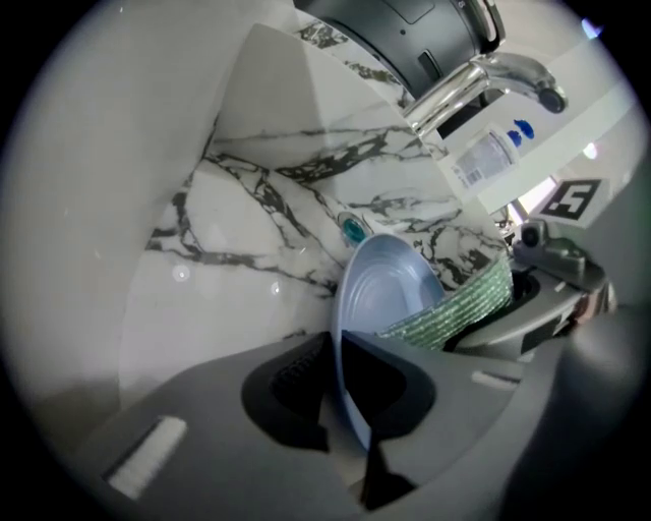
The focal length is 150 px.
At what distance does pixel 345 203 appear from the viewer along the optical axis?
0.22 m

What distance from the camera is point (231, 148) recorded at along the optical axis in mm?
125

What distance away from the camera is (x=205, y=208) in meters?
0.10

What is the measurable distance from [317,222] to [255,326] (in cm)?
11.9

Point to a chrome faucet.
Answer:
(489, 80)

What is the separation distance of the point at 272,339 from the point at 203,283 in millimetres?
56

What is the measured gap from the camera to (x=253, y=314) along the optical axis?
90 millimetres

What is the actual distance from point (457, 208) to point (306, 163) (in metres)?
0.27

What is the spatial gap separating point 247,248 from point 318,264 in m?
0.06

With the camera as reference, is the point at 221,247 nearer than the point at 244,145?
Yes

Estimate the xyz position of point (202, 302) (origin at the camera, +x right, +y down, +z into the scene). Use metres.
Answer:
(-0.075, 0.026, 0.074)

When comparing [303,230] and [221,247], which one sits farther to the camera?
[303,230]

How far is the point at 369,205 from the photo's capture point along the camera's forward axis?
22.3cm

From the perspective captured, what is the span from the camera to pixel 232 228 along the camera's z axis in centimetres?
10.5

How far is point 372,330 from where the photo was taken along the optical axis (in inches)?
5.42

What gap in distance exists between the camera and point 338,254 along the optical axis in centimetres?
16.2

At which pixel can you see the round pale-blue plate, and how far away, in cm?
(386, 291), 16.3 cm

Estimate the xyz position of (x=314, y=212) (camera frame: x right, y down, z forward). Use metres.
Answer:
(-0.016, -0.053, 0.170)

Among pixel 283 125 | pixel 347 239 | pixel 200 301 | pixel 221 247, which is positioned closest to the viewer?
pixel 200 301
